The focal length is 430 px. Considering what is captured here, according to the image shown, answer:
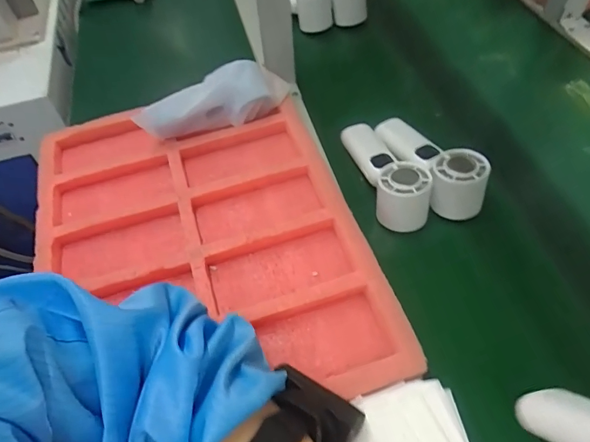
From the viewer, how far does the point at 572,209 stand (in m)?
0.788

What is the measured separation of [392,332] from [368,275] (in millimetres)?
57

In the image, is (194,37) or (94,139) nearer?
(94,139)

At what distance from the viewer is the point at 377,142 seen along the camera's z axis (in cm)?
51.3

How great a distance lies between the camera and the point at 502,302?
93.2 cm

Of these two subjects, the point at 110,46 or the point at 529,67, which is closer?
the point at 529,67

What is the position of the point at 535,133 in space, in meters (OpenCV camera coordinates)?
(0.389, -0.142, 0.721)

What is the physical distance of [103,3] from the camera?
79.7cm

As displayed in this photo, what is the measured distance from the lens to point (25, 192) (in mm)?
720

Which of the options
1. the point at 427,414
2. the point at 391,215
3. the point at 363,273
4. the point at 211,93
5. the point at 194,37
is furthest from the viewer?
the point at 194,37

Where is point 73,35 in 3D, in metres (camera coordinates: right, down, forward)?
(-0.386, -0.323, 0.722)

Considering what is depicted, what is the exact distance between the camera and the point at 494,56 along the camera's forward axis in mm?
829

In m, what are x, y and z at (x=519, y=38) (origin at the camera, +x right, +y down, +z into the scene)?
(0.387, -0.317, 0.767)

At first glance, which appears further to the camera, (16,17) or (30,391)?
(16,17)

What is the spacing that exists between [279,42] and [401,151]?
0.705m

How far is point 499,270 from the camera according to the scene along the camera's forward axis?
899 mm

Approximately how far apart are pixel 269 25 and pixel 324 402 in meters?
0.880

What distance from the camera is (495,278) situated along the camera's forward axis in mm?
908

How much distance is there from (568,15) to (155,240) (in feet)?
2.187

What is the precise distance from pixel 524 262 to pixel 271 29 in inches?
29.11

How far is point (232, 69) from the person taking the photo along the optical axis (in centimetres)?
51.8

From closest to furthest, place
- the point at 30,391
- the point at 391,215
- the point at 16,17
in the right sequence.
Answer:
the point at 30,391 < the point at 391,215 < the point at 16,17

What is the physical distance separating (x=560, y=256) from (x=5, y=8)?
3.429 feet
